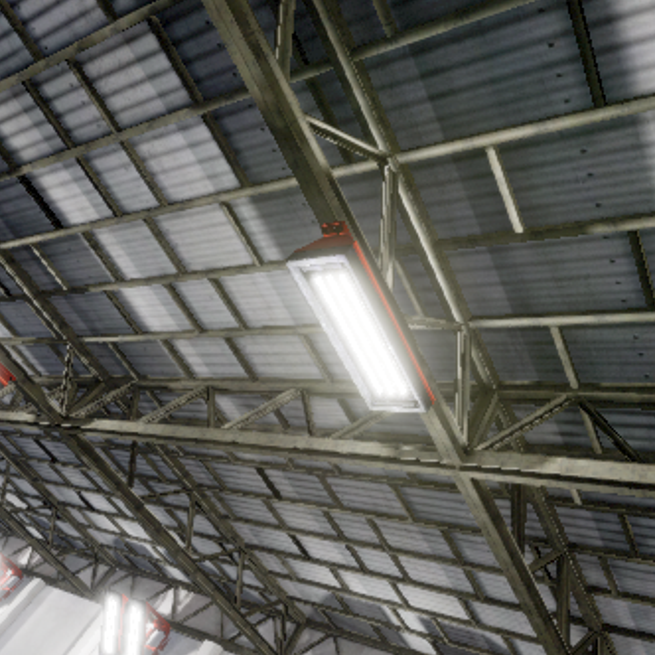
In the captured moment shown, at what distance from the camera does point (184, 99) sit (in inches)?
257

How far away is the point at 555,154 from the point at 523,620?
8259 mm

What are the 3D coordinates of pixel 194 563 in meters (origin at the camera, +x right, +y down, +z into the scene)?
(-2.44, 4.50, 13.16)

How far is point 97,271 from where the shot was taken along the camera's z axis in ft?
31.9

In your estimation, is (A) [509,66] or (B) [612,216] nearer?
(A) [509,66]

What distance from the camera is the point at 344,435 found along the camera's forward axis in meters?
7.47

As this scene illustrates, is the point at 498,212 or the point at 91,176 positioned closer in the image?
the point at 498,212

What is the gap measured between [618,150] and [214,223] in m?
4.70

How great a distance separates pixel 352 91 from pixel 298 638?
13434 millimetres

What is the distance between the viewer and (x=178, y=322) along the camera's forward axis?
9.51m

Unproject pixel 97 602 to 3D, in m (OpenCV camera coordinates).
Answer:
(-6.20, 7.60, 19.54)

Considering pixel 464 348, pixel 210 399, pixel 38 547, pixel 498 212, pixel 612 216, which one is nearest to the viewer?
pixel 612 216

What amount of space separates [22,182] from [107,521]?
1170cm

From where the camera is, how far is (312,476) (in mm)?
10568

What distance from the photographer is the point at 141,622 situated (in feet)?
54.7

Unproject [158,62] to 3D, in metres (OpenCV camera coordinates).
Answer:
(-1.61, -2.64, 6.37)

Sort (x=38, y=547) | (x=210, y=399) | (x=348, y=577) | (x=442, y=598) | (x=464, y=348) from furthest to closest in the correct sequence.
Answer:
(x=38, y=547), (x=348, y=577), (x=442, y=598), (x=210, y=399), (x=464, y=348)

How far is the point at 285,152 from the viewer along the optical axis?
15.3ft

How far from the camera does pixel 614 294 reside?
5.30m

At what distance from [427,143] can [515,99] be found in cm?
92

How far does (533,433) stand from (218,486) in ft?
24.4

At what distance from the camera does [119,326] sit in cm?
1051

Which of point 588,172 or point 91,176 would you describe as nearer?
point 588,172
